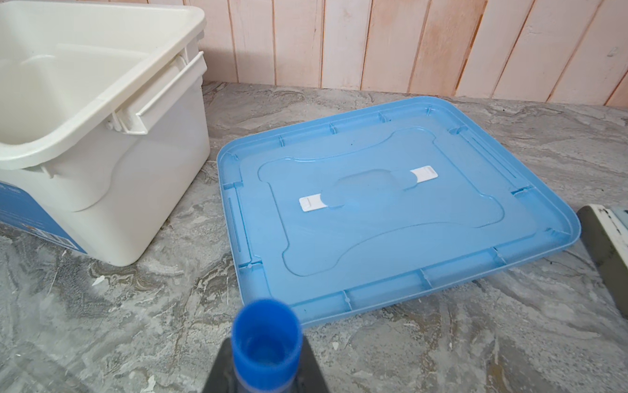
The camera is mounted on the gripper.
(1) Identify whichever of pixel x=474, y=347 and pixel x=350, y=198 lies farther from the camera.
Solution: Pixel x=350, y=198.
(2) Identify whichever of pixel x=408, y=277 and pixel x=520, y=44 lies farther from the camera.
Solution: Pixel x=520, y=44.
(3) Identify whichever of pixel x=199, y=312 and pixel x=314, y=235 lies farther from the camera.
Solution: Pixel x=314, y=235.
